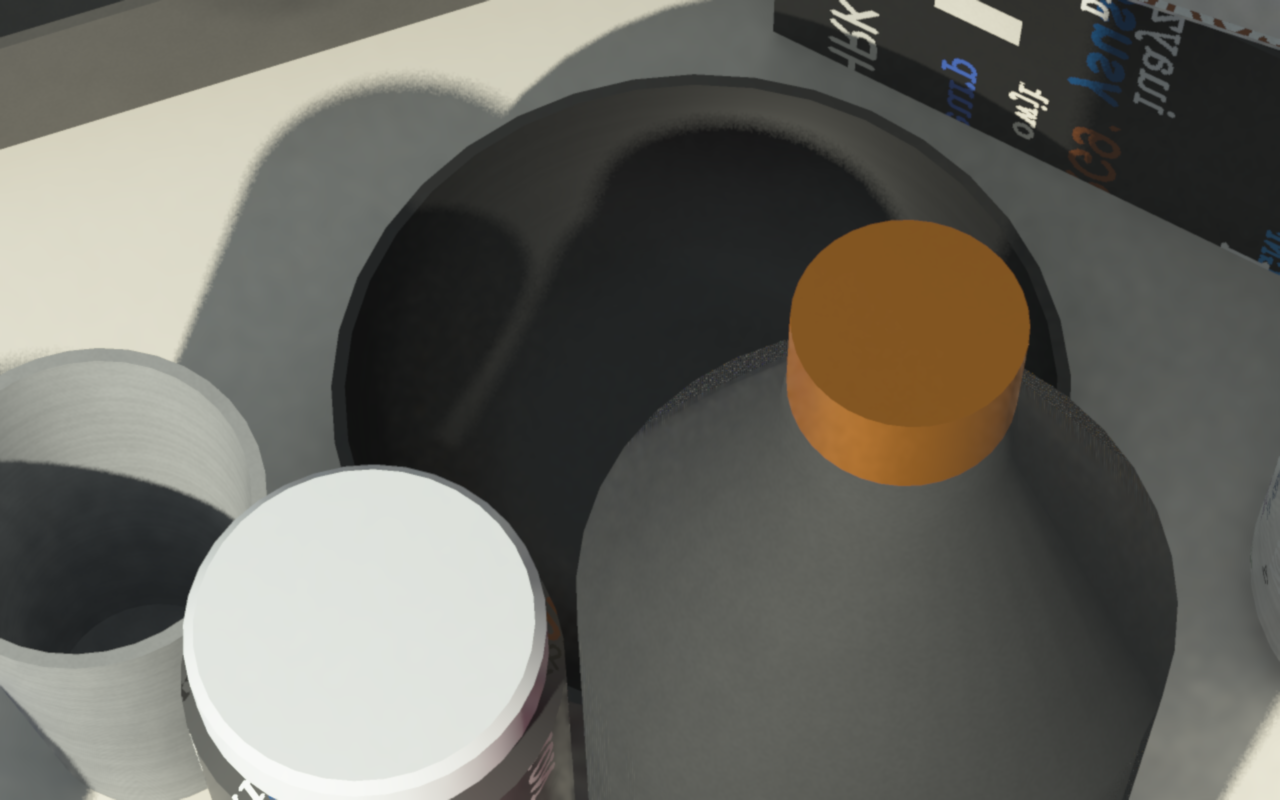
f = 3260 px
> Depth order question: does the cup at x=112, y=554 come after the jar at x=375, y=649 going away from the camera? Return JSON.
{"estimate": true}
> Tell me how far into the scene the point at x=504, y=473 sits, measured from the camera. In centimetres, please. Return JSON.
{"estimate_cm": 74.3}
> camera to the point at x=196, y=544 distance pls
In centimetres, please. Return JSON.
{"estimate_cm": 70.3}
> the depth at the point at x=623, y=530? In centimetres, please. Return JSON.
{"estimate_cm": 46.7}
> What's the distance from my viewpoint to the point at x=469, y=420? In centimetres, please. Return JSON.
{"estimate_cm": 74.5}
> Find the distance between the point at x=159, y=398 and the camera. In centimetres, please. Return JSON.
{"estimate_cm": 66.0}
> How far is the point at x=469, y=420 from the jar at x=375, y=649? In centimetres, please. Return JSON.
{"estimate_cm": 17.3}
> Does the point at x=984, y=545 lie farther from the camera than the point at x=425, y=727? Return JSON.
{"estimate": false}
